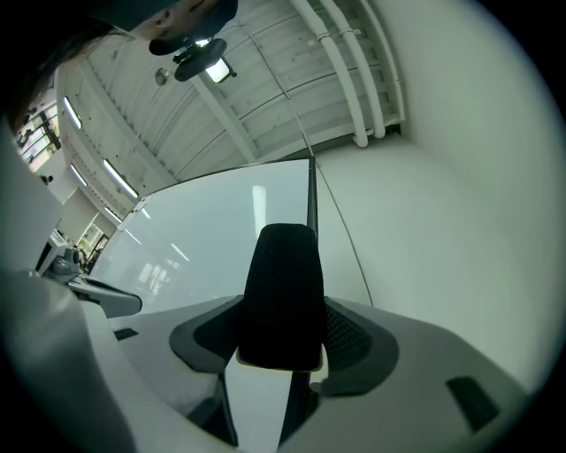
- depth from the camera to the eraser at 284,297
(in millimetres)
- That's 94 millimetres.
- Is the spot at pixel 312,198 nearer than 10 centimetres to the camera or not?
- No
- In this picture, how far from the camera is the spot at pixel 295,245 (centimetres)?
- It's about 10.9 centimetres away.
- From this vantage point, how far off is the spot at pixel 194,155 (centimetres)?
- It's roughly 166.3 centimetres from the lens.
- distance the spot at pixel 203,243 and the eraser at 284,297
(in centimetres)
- Looks like 25.3 centimetres.
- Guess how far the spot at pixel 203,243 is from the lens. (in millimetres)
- Estimated at 273 millimetres.
